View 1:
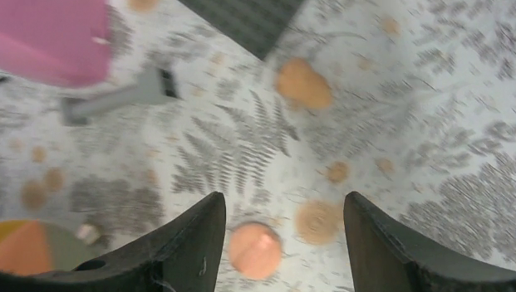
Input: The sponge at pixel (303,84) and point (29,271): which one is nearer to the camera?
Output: Point (29,271).
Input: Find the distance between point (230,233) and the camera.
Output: 38.7 centimeters.
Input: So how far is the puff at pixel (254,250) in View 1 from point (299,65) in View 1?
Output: 18.7 centimeters.
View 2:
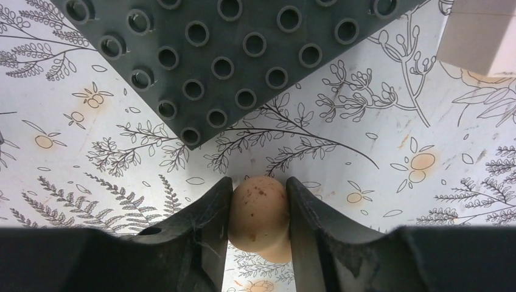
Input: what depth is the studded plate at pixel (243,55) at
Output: 10.8 centimeters.
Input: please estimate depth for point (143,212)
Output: 16.5 centimeters.
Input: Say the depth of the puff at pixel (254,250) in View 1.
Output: 36.4 centimeters.
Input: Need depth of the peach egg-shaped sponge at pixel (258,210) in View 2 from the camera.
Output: 12.4 centimeters.
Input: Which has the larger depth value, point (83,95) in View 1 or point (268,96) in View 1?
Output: Point (83,95) in View 1.
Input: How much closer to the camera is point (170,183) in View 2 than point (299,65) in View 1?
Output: 17.3 centimeters.
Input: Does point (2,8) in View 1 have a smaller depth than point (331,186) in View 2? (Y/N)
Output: N.
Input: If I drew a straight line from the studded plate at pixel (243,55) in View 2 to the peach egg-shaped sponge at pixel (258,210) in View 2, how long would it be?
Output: 6.9 centimeters.
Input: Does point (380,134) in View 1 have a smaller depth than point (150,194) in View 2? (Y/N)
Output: N.
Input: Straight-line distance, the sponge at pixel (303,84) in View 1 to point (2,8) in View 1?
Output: 26.7 centimeters.
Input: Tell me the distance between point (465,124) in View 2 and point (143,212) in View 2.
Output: 18.9 centimeters.
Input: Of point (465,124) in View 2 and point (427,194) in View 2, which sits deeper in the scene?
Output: Point (427,194) in View 2.
